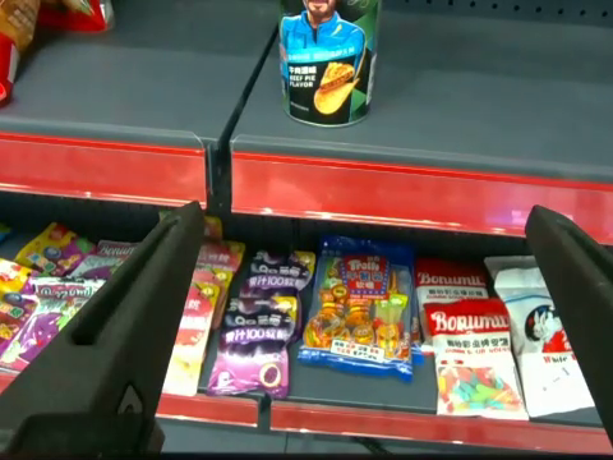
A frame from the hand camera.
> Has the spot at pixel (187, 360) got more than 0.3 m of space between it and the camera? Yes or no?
yes
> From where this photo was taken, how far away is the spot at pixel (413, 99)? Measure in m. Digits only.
0.325
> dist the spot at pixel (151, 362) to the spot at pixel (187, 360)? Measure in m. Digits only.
0.537
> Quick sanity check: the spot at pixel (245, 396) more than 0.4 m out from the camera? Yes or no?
yes
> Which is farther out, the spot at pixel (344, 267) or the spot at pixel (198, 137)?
spot at pixel (344, 267)
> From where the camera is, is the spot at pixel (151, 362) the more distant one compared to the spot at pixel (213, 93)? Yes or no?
no
